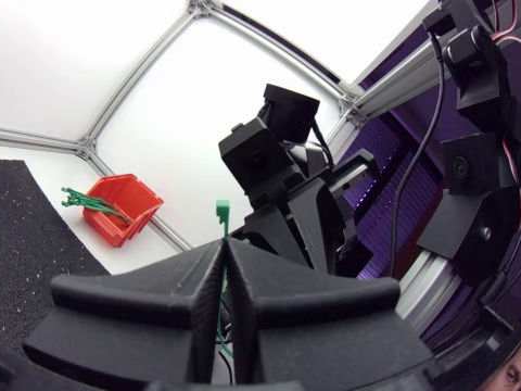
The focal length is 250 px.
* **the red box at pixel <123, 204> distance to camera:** 68.3 centimeters
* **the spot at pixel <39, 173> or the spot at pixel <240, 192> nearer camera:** The spot at pixel <39, 173>
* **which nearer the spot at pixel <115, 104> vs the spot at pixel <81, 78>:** The spot at pixel <81, 78>
